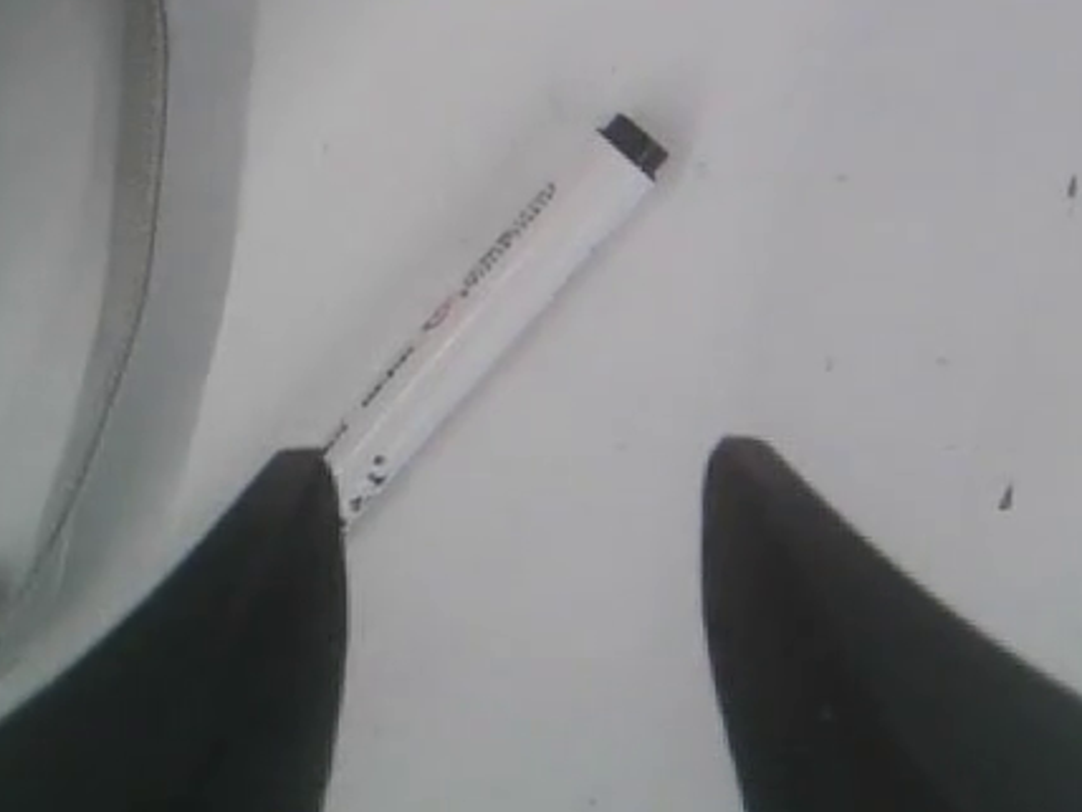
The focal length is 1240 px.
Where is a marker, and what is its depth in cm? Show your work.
Position in the image: (491, 307)
Opposite edges: (451, 288), (514, 343)
Apparent size = √((514 - 451)² + (343 - 288)²) = 84 px
True size ≈ 1.4 cm
Depth = focal length × true size / apparent size = 1240 × 1.4 / 84 = 20.7 cm
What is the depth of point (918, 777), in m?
0.066
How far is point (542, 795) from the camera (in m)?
0.234
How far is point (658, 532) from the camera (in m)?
0.228
